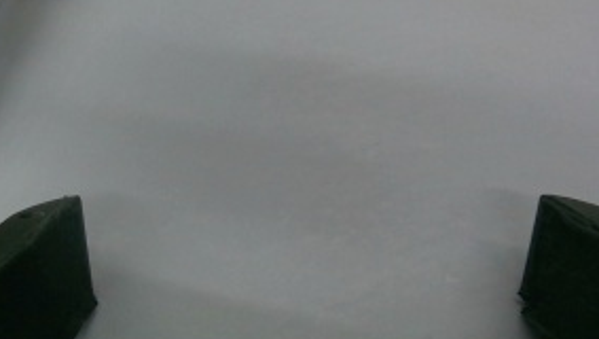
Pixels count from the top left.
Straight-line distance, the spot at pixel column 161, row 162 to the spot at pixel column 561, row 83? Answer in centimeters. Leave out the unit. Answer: 10.8
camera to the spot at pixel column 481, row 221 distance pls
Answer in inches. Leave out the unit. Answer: 4.3
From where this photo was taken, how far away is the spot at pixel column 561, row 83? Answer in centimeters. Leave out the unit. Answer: 12.8
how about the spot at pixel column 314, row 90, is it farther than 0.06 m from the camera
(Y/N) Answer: Y
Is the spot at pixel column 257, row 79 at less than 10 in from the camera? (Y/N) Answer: Y
